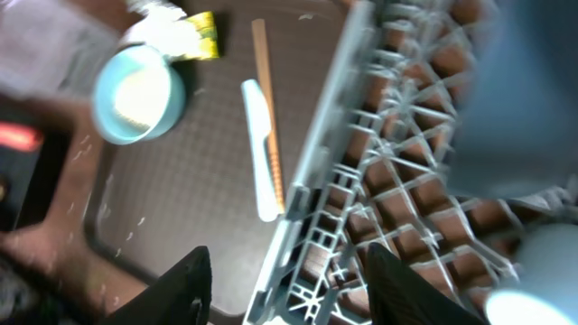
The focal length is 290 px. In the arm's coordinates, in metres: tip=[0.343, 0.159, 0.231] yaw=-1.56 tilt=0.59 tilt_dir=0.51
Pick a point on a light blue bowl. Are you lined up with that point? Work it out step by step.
Light blue bowl: pixel (137, 58)
Spot straight below the gripper: (352, 210)
Gap right in the image: about -0.266 m
Gap up in the image: about 0.189 m
Image right, in the arm's axes = (cos(yaw), sin(yaw)) = (cos(-1.56), sin(-1.56)) = (0.011, -1.000)
Image up, in the arm's axes = (-sin(yaw), cos(yaw)) = (1.000, 0.011)
Move = gap right * image right + gap up * image up = -0.266 * (0.011, -1.000) + 0.189 * (1.000, 0.011) = (0.186, 0.268) m
New position = tip + move = (0.343, 0.159) + (0.186, 0.268) = (0.529, 0.427) m
Length of the move = sqrt(0.186^2 + 0.268^2) = 0.326 m
Lined up (within 0.02 m)? 0.326 >= 0.02, so no
